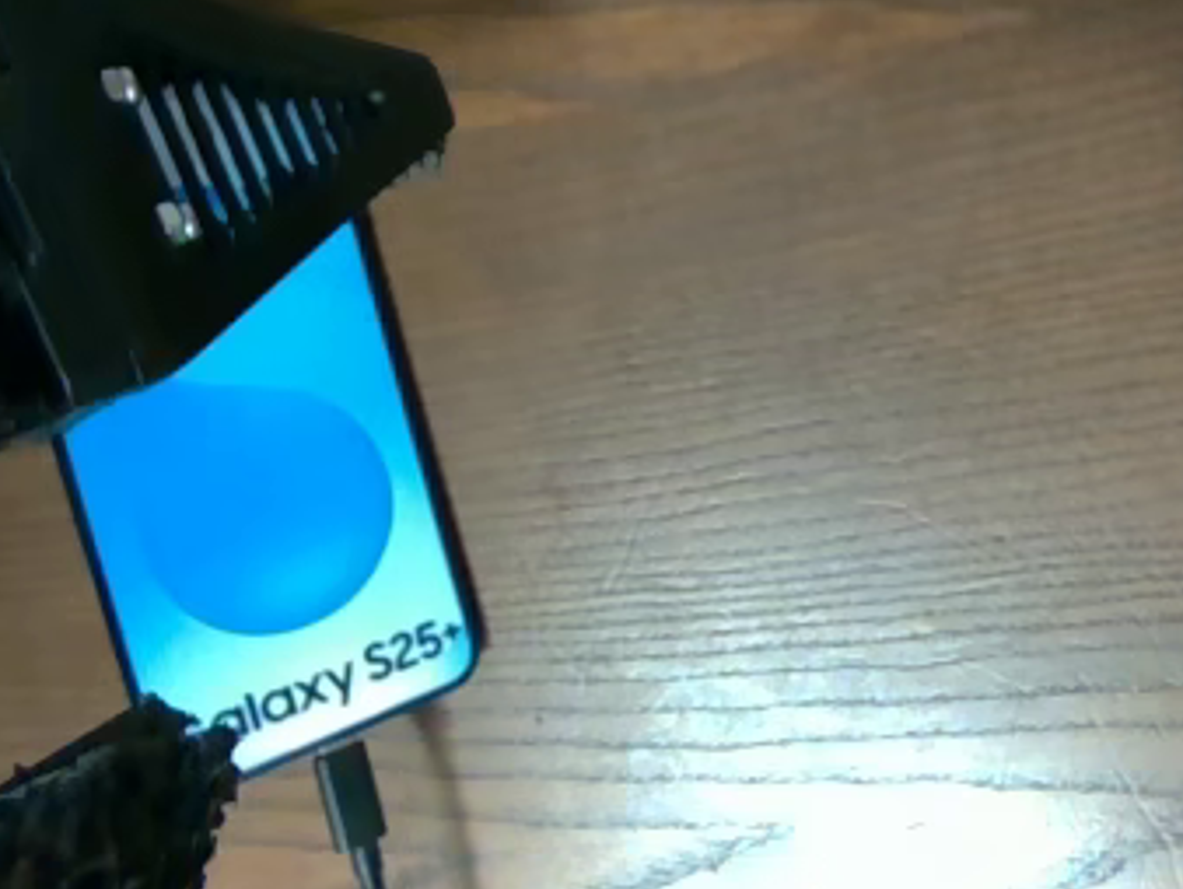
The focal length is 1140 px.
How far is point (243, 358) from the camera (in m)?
0.28
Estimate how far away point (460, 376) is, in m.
0.28
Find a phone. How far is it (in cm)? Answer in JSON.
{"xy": [260, 505], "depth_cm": 28.0}
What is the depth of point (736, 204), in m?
0.26
